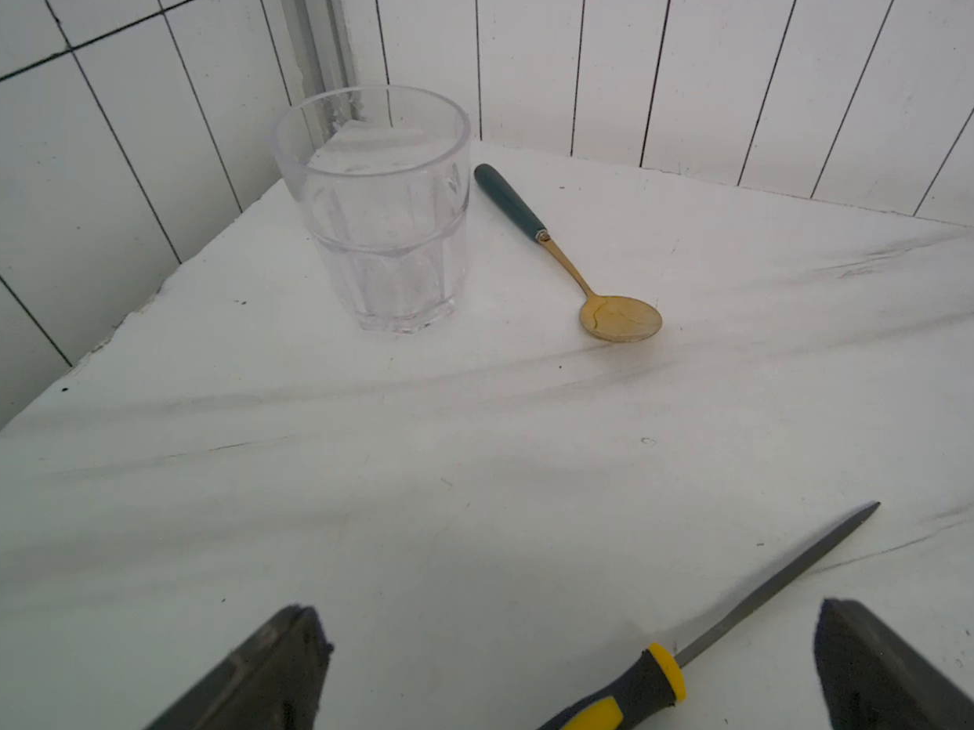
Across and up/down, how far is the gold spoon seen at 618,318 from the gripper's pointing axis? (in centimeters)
right 3.6 cm and down 3.2 cm

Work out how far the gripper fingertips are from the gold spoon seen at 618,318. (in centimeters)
18.8 cm

